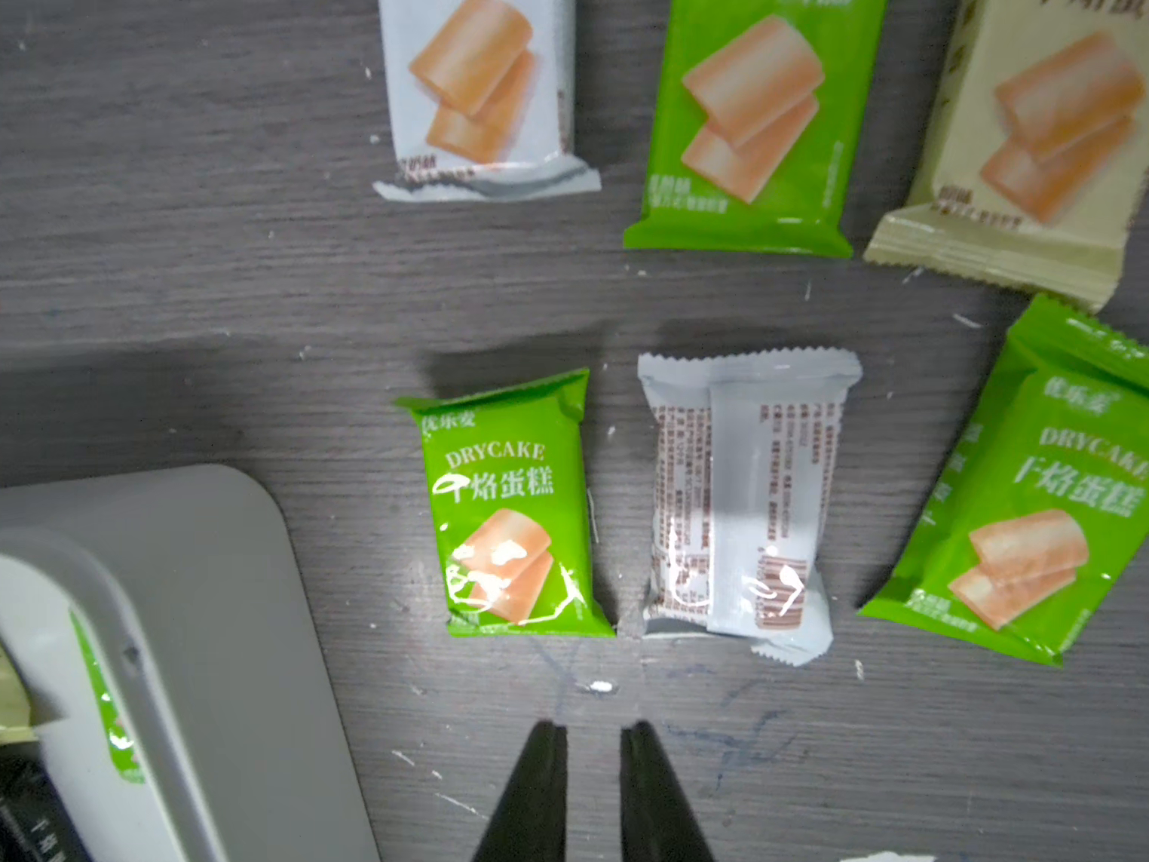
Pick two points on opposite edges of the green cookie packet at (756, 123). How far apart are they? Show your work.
Real size: about 4.4 cm
Edge pixels: (656, 110), (857, 137)
Apparent size = sqrt((857 - 656)^2 + (137 - 110)^2) = 203 px
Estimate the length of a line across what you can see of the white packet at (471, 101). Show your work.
Real size: about 4.3 cm
Edge pixels: (388, 101), (573, 101)
Apparent size = 573 - 388 = 185 px
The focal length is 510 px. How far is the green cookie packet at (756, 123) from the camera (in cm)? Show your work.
Depth = focal length * real size / apparent size = 510 * 4.4 / 203 = 11.1 cm
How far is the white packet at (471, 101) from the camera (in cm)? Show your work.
Depth = focal length * real size / apparent size = 510 * 4.3 / 185 = 11.9 cm
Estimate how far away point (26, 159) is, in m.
0.148
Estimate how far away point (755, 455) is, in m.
0.129
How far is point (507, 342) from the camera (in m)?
0.144
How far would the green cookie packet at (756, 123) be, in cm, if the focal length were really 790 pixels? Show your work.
Depth = focal length * real size / apparent size = 790 * 4.4 / 203 = 17.1 cm
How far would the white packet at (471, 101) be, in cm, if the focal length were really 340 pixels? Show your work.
Depth = focal length * real size / apparent size = 340 * 4.3 / 185 = 7.9 cm
